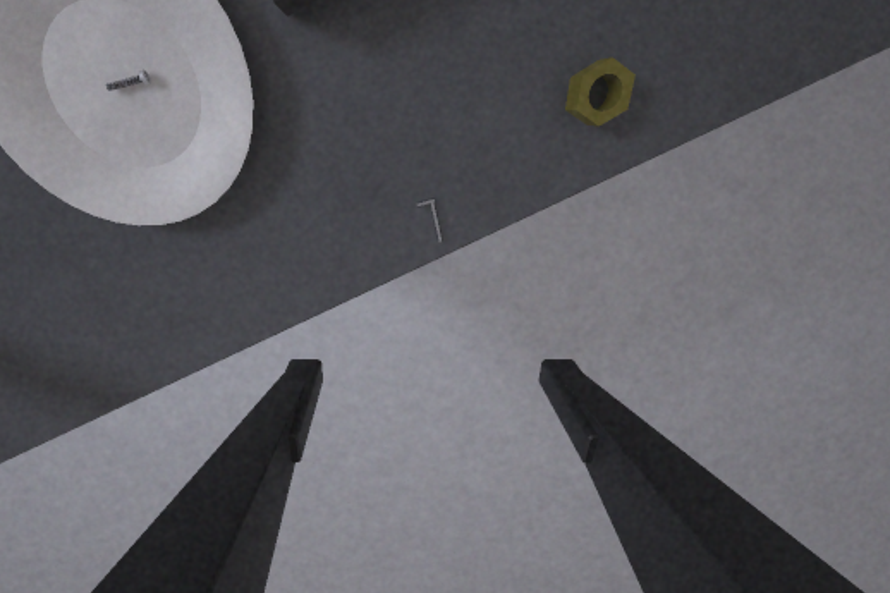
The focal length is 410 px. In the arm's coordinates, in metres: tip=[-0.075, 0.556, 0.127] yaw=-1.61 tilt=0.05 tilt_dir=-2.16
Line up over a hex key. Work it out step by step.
Hex key: at (433, 213)
Going straight down, the gripper lands at: (397, 212)
Offset right in the picture: about 0.026 m
Offset up in the picture: about -0.001 m
Picture right, in the arm's axes = (cos(yaw), sin(yaw)) = (cos(-1.61), sin(-1.61)) = (-0.039, -0.999)
Picture up, in the arm's axes = (-sin(yaw), cos(yaw)) = (0.999, -0.039)
Move = offset right * picture right + offset up * picture up = 0.026 * (-0.039, -0.999) + (-0.001) * (0.999, -0.039) = (-0.002, -0.026) m
Target = tip + move = (-0.075, 0.556) + (-0.002, -0.026) = (-0.077, 0.530) m
Distance to move = sqrt((-0.002)^2 + (-0.026)^2) = 0.026 m
Lined up before moving (within 0.02 m)? 0.026 >= 0.02, so no
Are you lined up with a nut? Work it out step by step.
Nut: at (614, 97)
Going straight down, the gripper lands at: (397, 212)
Offset right in the picture: about 0.135 m
Offset up in the picture: about 0.072 m
Picture right, in the arm's axes = (cos(yaw), sin(yaw)) = (cos(-1.61), sin(-1.61)) = (-0.039, -0.999)
Picture up, in the arm's axes = (-sin(yaw), cos(yaw)) = (0.999, -0.039)
Move = offset right * picture right + offset up * picture up = 0.135 * (-0.039, -0.999) + 0.072 * (0.999, -0.039) = (0.067, -0.138) m
Target = tip + move = (-0.075, 0.556) + (0.067, -0.138) = (-0.008, 0.418) m
Distance to move = sqrt(0.067^2 + (-0.138)^2) = 0.153 m
Lined up (within 0.02 m)? 0.153 >= 0.02, so no
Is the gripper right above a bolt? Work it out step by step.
Bolt: at (129, 81)
Going straight down, the gripper lands at: (397, 212)
Offset right in the picture: about -0.159 m
Offset up in the picture: about 0.083 m
Picture right, in the arm's axes = (cos(yaw), sin(yaw)) = (cos(-1.61), sin(-1.61)) = (-0.039, -0.999)
Picture up, in the arm's axes = (-sin(yaw), cos(yaw)) = (0.999, -0.039)
Move = offset right * picture right + offset up * picture up = -0.159 * (-0.039, -0.999) + 0.083 * (0.999, -0.039) = (0.089, 0.156) m
Target = tip + move = (-0.075, 0.556) + (0.089, 0.156) = (0.014, 0.712) m
Distance to move = sqrt(0.089^2 + 0.156^2) = 0.180 m
Lined up (within 0.02 m)? 0.180 >= 0.02, so no
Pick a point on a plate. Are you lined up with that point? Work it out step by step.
Plate: at (86, 31)
Going straight down, the gripper lands at: (397, 212)
Offset right in the picture: about -0.178 m
Offset up in the picture: about 0.108 m
Picture right, in the arm's axes = (cos(yaw), sin(yaw)) = (cos(-1.61), sin(-1.61)) = (-0.039, -0.999)
Picture up, in the arm's axes = (-sin(yaw), cos(yaw)) = (0.999, -0.039)
Move = offset right * picture right + offset up * picture up = -0.178 * (-0.039, -0.999) + 0.108 * (0.999, -0.039) = (0.115, 0.174) m
Target = tip + move = (-0.075, 0.556) + (0.115, 0.174) = (0.040, 0.730) m
Distance to move = sqrt(0.115^2 + 0.174^2) = 0.209 m
Lined up (within 0.02 m)? 0.209 >= 0.02, so no
